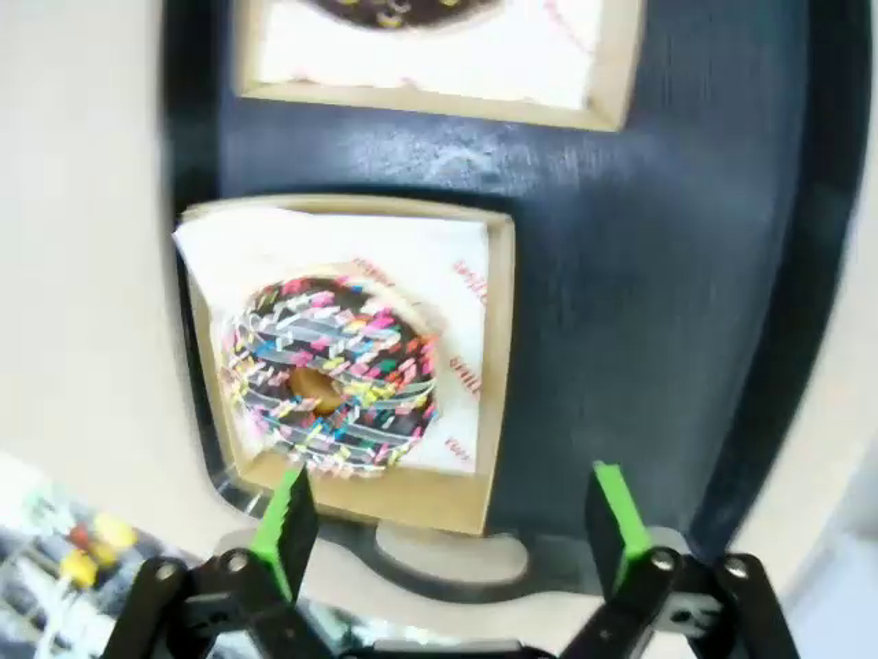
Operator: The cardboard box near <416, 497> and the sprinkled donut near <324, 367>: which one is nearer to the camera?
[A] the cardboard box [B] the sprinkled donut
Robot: B
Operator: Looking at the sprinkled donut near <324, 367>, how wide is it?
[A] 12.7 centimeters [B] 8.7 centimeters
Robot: B
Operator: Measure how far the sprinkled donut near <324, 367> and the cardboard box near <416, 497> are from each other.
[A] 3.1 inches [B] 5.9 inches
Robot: A
